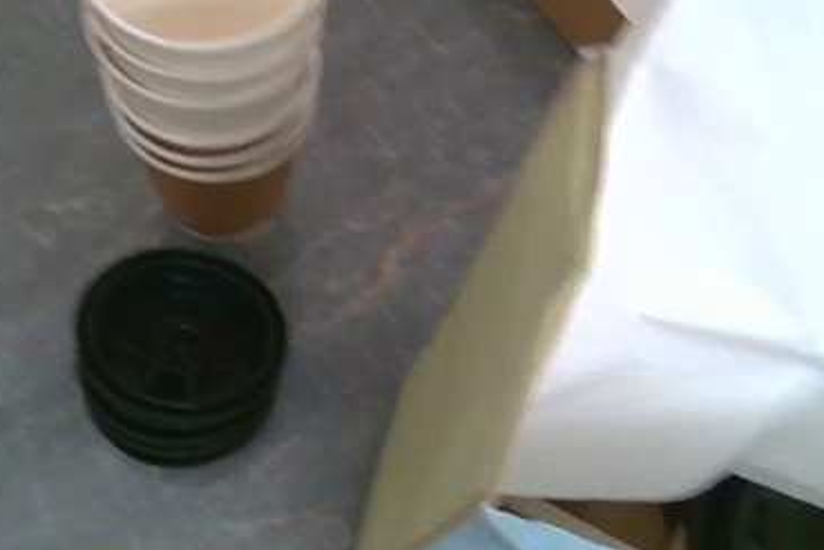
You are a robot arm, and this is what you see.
### Swinging the camera right or left would put the loose black lids farther from the centre of view. Which is it?
Right.

### Suppose another picture is butted against this photo's right edge. Is the loose black lids nearer that shared border than the opposite edge?
No.

